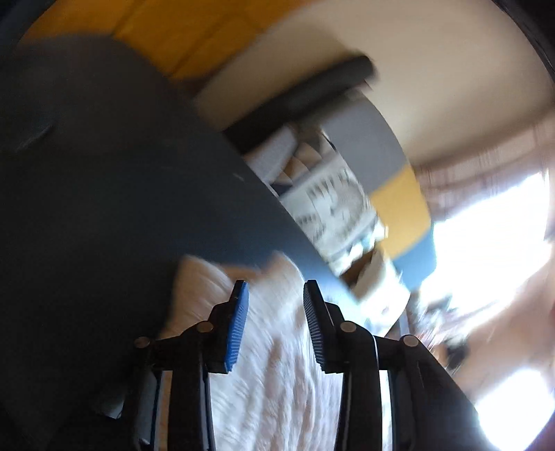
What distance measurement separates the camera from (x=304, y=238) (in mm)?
372

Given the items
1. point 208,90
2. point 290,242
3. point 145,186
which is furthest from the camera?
point 208,90

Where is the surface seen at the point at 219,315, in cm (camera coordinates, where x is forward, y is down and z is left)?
(8.8, 3.7, 2.5)

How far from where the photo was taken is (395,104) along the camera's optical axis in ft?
2.593

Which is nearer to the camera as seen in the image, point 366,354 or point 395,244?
point 366,354

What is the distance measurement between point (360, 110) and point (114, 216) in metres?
0.864

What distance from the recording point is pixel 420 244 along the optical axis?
93.6cm

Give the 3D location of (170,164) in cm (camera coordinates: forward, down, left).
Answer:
(20.2, -7.2, 11.2)

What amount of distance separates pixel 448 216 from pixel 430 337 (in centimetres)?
105.3

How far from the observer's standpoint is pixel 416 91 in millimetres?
712

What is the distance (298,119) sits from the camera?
2.528 ft

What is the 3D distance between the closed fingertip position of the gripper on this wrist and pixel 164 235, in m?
0.106

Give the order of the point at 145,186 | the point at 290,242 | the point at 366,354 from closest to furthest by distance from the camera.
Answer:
the point at 366,354
the point at 145,186
the point at 290,242

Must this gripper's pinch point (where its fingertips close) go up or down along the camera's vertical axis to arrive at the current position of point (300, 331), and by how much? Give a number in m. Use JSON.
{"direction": "down", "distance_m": 0.069}

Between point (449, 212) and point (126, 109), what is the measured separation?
1353 millimetres

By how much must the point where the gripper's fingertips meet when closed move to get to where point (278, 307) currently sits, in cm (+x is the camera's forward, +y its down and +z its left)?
(6.0, 3.6, -0.4)

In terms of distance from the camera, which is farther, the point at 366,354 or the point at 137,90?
the point at 137,90

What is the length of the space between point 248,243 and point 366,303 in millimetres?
820

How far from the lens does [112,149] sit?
5.80 inches

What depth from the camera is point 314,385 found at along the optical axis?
181 mm

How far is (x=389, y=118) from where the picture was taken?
83.8cm

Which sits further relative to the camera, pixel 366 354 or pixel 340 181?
pixel 340 181

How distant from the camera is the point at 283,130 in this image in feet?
2.111

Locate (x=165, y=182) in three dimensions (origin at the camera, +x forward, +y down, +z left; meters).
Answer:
(0.189, -0.049, 0.108)

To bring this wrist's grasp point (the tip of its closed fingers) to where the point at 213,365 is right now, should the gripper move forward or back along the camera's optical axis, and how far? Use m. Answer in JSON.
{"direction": "back", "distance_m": 0.068}

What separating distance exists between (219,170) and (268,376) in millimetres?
242

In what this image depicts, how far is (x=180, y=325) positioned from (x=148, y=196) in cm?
11.8
